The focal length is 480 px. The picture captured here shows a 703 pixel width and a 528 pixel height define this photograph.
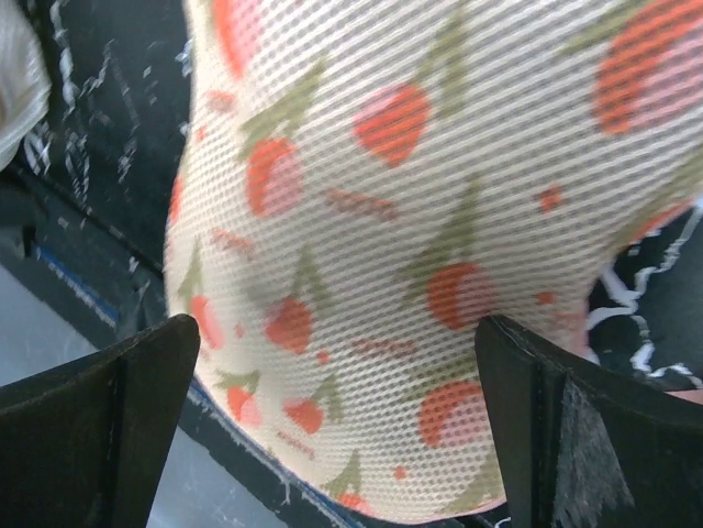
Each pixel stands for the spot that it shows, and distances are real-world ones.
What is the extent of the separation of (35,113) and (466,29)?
281 mm

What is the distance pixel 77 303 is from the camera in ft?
1.24

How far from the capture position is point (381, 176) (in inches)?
5.25

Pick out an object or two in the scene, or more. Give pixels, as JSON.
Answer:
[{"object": "printed mesh", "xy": [424, 220]}]

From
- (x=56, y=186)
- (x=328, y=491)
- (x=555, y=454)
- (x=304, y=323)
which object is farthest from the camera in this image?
(x=56, y=186)

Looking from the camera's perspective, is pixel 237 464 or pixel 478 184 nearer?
pixel 478 184

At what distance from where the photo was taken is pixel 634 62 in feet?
0.33

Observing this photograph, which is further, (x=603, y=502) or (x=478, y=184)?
(x=478, y=184)

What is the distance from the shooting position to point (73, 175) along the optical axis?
0.31 metres

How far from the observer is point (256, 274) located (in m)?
0.17

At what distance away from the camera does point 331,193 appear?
14.2 centimetres

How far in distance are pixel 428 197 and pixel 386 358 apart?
0.06 m

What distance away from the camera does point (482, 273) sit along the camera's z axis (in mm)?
134

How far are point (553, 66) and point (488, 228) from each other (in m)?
0.04

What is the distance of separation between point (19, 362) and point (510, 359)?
1.848 feet

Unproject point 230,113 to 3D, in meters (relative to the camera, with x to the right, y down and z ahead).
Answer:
(-0.039, -0.048, 0.154)

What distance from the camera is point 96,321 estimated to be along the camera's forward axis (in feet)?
1.22

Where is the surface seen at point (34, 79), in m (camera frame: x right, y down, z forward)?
(-0.182, -0.106, 0.276)
